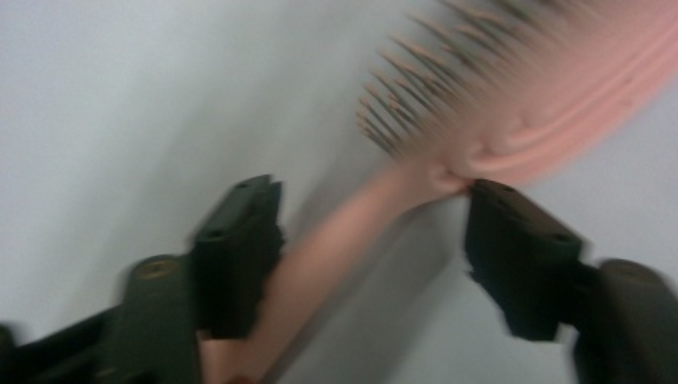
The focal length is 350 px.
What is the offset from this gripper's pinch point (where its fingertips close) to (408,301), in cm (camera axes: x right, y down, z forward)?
(1.4, 2.9, 0.3)

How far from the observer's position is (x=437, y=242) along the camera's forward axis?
115 millimetres

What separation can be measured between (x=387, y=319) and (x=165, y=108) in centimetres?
10.8

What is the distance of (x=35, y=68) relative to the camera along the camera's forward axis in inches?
5.07

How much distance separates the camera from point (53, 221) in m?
0.13

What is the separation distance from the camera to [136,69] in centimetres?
12.5

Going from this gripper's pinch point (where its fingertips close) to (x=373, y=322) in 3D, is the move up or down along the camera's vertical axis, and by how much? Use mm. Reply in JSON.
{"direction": "down", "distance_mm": 37}

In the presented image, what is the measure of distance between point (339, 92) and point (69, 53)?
0.334 ft

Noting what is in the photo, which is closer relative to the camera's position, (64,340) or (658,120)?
(64,340)

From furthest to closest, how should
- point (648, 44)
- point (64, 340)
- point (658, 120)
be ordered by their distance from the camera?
1. point (658, 120)
2. point (648, 44)
3. point (64, 340)

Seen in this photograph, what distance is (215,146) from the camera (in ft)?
0.40

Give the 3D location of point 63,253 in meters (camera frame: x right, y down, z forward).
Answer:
(-0.103, 0.023, 0.128)

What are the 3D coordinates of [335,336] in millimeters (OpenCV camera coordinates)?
(-1, 49, 119)

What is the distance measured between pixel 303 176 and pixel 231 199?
1.54 inches

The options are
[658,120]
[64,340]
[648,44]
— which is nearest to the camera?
[64,340]

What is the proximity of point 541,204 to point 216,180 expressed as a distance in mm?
107

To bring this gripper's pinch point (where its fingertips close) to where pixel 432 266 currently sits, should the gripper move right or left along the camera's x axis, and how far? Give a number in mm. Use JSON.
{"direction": "right", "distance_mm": 22}

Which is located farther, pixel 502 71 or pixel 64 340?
pixel 502 71

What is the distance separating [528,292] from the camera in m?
0.07

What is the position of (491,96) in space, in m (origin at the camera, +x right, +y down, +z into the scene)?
(0.040, -0.025, 0.092)

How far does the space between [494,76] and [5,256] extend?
180 millimetres

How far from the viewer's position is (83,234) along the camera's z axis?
0.418 feet

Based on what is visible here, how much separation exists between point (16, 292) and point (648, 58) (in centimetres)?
21.7

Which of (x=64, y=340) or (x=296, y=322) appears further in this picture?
(x=296, y=322)

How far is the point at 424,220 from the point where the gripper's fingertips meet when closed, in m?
0.02

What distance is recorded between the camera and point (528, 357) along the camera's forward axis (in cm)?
11.3

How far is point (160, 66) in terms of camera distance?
0.407 feet
